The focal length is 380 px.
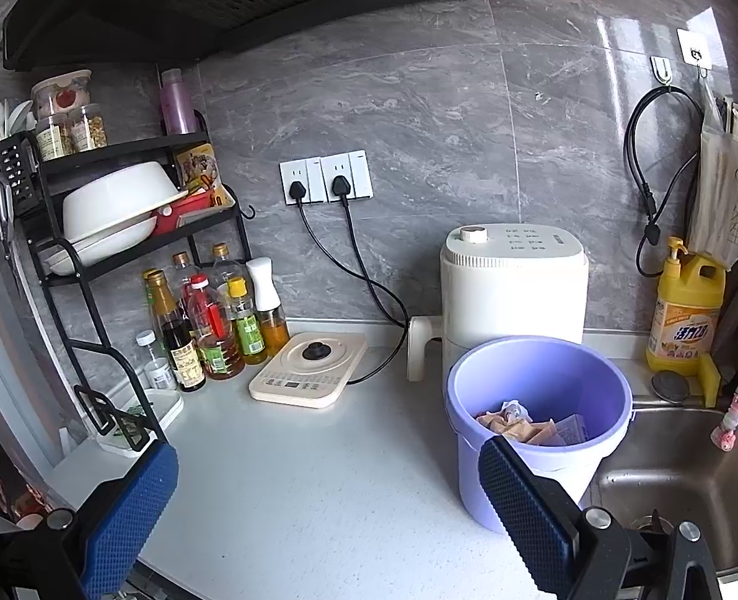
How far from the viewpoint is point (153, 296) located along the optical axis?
63.5 centimetres

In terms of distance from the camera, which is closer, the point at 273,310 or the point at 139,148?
the point at 139,148

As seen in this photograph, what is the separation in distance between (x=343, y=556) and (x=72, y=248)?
1.717 ft

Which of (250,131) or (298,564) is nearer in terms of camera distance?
(298,564)

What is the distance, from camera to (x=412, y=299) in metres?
0.74

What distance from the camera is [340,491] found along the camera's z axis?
17.54 inches

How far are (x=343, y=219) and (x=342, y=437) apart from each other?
0.40m

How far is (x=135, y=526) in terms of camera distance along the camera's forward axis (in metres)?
0.07

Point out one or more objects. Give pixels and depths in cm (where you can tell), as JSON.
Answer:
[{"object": "white air fryer", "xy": [512, 291], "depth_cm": 42.6}, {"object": "steel sink", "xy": [698, 489]}, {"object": "black dish rack", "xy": [130, 254], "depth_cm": 49.0}, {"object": "yellow detergent bottle", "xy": [686, 315]}, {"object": "white counter", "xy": [326, 501], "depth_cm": 43.0}, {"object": "small induction cooker", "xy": [311, 374], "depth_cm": 66.4}]

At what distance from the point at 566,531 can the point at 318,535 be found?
0.40 m

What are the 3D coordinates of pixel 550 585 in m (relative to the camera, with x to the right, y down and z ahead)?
(0.043, 0.061, 0.059)

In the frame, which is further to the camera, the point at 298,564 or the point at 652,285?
the point at 652,285

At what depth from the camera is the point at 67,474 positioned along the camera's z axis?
1.524 ft

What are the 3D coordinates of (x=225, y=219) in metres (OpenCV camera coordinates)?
(-0.280, -0.164, 0.705)

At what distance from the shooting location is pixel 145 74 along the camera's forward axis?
0.65 m

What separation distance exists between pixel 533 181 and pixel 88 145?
71.8 centimetres

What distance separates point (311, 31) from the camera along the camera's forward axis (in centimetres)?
57.2

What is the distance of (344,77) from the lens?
599 mm
